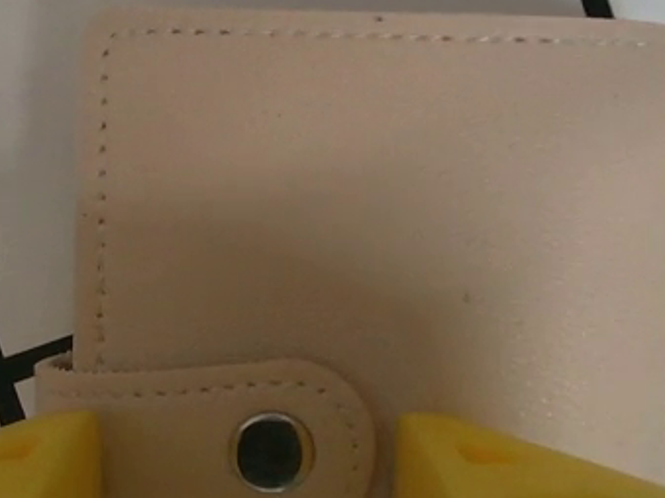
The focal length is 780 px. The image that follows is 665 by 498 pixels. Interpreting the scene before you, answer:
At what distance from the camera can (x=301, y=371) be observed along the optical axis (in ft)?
0.31

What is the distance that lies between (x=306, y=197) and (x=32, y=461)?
4.3 cm

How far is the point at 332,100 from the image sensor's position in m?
0.10

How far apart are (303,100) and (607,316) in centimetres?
4.8

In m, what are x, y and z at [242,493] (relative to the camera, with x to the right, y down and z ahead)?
(-0.011, 0.029, 0.094)

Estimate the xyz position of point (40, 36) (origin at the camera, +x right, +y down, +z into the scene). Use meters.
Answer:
(-0.041, -0.030, 0.103)

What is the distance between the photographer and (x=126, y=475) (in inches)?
3.70

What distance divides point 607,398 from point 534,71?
0.04 meters

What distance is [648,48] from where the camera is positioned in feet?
0.34

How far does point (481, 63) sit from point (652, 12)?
0.109 feet

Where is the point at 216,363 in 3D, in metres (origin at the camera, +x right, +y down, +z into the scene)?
(-0.014, 0.014, 0.096)

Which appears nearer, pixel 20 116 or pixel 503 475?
pixel 503 475

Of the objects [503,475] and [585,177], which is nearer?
[503,475]

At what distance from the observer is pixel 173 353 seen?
9.5 cm

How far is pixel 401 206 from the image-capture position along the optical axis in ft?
0.32

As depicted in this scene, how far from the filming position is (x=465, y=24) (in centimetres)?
9.8

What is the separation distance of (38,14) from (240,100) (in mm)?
34

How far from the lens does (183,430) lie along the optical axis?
94 millimetres

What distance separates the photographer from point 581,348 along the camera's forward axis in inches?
4.13
